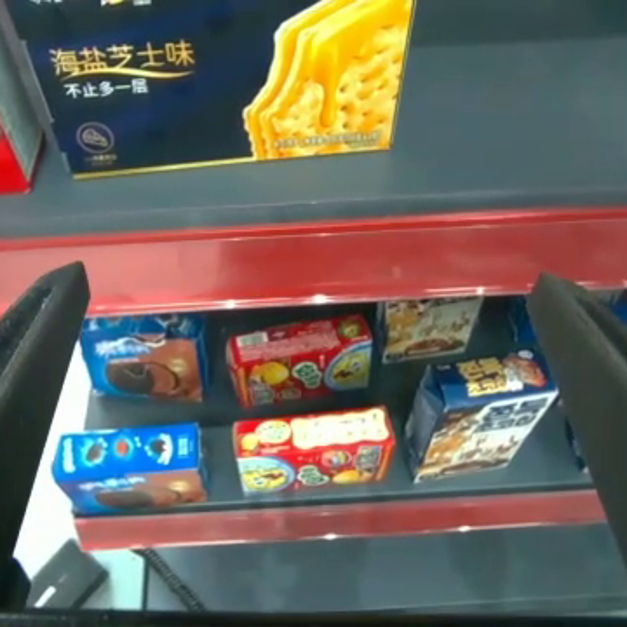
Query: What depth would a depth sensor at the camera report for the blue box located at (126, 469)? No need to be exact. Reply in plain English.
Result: Estimated at 54 cm.
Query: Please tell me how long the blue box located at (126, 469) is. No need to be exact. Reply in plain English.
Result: I'd put the blue box located at (126, 469) at 14 cm.
